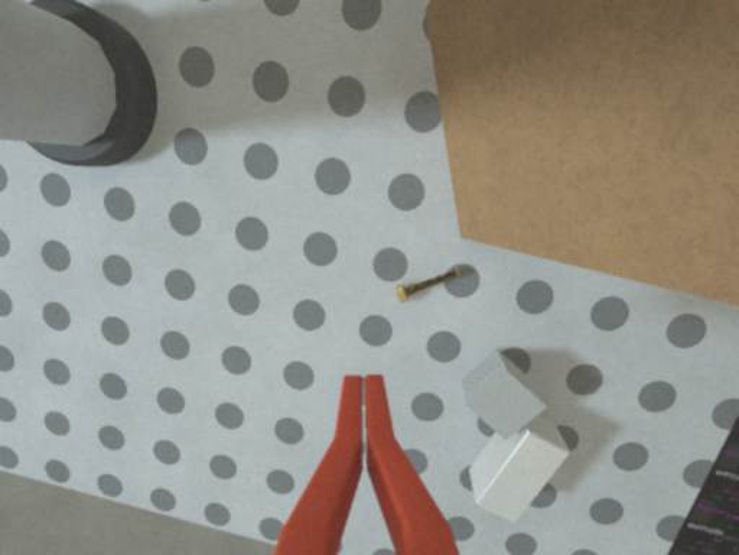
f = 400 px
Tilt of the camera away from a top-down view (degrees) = 15
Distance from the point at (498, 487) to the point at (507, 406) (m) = 0.06
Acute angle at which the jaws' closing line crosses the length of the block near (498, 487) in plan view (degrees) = 63
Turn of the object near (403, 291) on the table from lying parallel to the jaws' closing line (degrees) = 23
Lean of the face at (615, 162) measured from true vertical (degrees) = 15
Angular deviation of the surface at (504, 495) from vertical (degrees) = 90
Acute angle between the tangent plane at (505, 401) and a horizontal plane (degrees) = 0
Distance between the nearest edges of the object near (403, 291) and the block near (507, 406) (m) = 0.06
